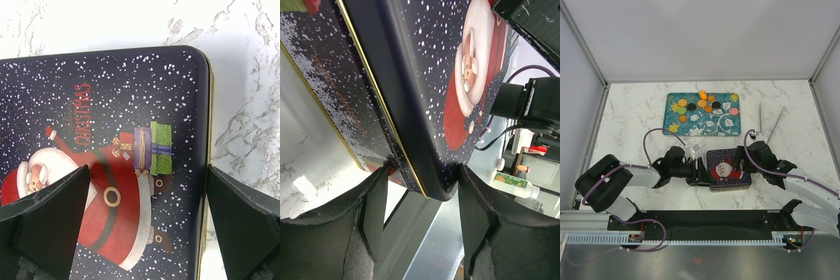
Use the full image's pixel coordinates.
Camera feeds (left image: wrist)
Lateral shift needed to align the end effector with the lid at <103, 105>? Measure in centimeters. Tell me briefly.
2.6 centimetres left.
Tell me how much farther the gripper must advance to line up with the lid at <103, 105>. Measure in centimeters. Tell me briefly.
Approx. 3.0 centimetres.
